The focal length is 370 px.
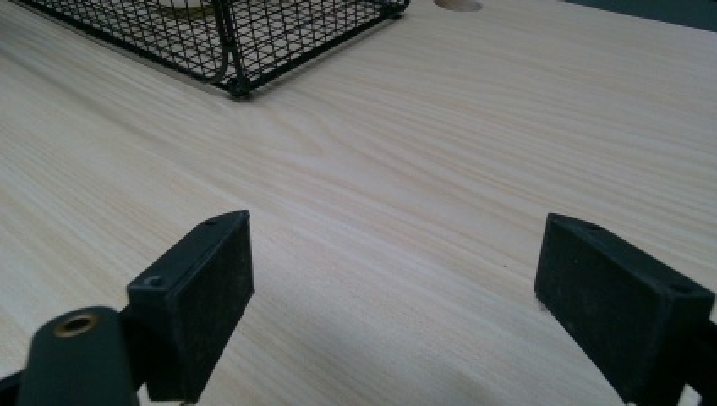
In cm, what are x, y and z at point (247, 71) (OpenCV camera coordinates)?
(-7.2, -8.6, 24.1)

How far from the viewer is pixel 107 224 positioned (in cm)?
15.5

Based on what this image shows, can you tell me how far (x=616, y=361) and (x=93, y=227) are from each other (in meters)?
0.182

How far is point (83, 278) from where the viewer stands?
136 millimetres

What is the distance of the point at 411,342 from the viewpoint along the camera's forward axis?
124 millimetres

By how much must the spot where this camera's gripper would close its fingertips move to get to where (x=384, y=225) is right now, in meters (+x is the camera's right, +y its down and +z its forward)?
(0.003, 0.003, 0.046)

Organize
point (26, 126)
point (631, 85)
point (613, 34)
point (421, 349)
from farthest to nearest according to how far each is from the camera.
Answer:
1. point (613, 34)
2. point (631, 85)
3. point (26, 126)
4. point (421, 349)

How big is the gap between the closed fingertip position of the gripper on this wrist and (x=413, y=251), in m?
0.042

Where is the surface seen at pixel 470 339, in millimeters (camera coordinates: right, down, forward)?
(39, 47, 125)

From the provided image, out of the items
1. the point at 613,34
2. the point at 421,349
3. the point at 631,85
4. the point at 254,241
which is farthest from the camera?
the point at 613,34

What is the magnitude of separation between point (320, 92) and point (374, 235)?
0.389 feet

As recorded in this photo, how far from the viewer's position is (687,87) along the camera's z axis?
0.830 ft

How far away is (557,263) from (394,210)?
83 millimetres

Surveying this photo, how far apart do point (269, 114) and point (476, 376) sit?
17.0cm

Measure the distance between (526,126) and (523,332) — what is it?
0.132m

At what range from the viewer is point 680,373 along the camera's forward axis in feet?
0.210

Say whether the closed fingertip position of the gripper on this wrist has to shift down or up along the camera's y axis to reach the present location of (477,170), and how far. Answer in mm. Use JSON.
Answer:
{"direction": "up", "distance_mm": 23}

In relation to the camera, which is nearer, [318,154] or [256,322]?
[256,322]

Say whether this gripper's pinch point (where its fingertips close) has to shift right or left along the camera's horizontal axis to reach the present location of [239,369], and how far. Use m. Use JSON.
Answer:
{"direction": "left", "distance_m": 0.046}

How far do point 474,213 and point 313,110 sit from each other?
112 mm

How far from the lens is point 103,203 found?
163mm

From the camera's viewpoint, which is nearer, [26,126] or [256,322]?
[256,322]

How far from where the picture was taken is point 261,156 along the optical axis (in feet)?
0.616

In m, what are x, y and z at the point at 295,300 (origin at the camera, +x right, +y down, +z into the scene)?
(-0.023, 0.035, 0.133)

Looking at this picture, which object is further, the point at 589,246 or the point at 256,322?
the point at 256,322

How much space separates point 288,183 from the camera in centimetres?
17.5

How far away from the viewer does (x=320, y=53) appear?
0.849 feet
